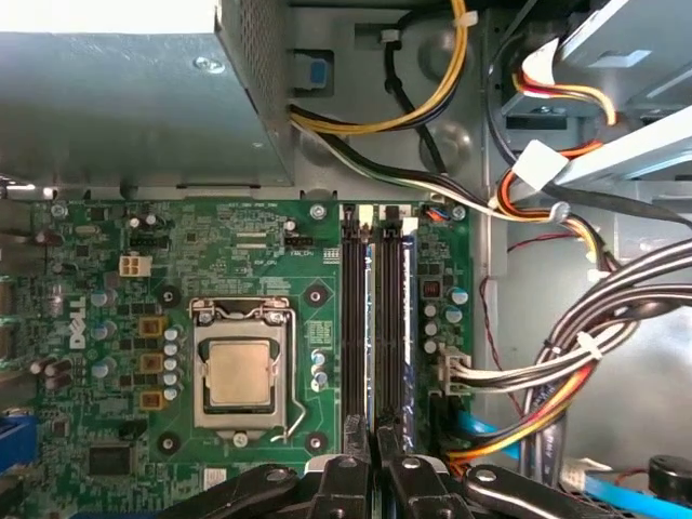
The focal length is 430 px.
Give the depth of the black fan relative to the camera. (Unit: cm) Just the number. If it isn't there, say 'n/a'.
n/a
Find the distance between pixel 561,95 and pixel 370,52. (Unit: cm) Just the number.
11.2
